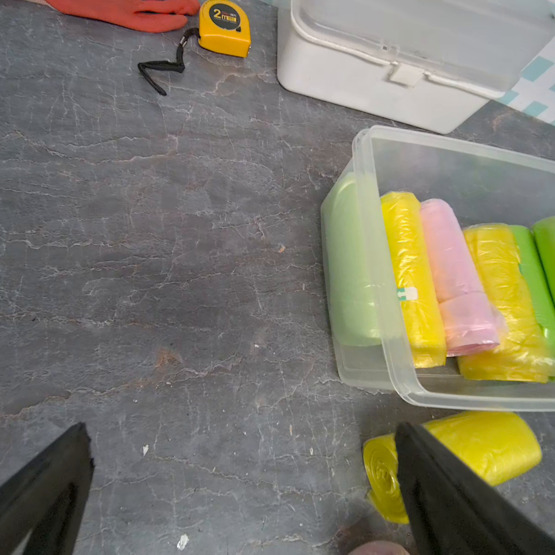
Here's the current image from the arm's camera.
**Question:** lateral offset of the pink roll @ 471,318 from the gripper fingers? (Unit: centimeters) A rough figure will do. Reply in plain English.
**Answer:** Around 19 cm right.

**Question:** If the end effector should aim straight at the yellow roll @ 400,205, what in-plane move is needed? (Unit: centimeters) A rough figure will do. Reply in plain English.
**Answer:** 15 cm right and 1 cm up to line up with the yellow roll @ 400,205.

**Question:** How much approach distance remains between the fingertips and the storage box @ 496,186? (Unit: centimeters) A rough figure will do. Reply in plain English.
**Answer:** 25 cm along the approach axis.

**Question:** How much should the hand move in the plane at right angles to the fingers to point right at the storage box @ 496,186? (Unit: centimeters) A rough figure will do. Reply in plain English.
**Answer:** 26 cm right and 2 cm up to line up with the storage box @ 496,186.

**Question:** Left or right of the gripper: the green roll @ 529,262? Reply in plain English.
**Answer:** My answer: right.

**Question:** Along the approach direction, how far is the pink roll @ 471,318 past the fingertips? (Unit: centimeters) A rough figure will do. Reply in plain English.
**Answer:** Estimated 15 cm.

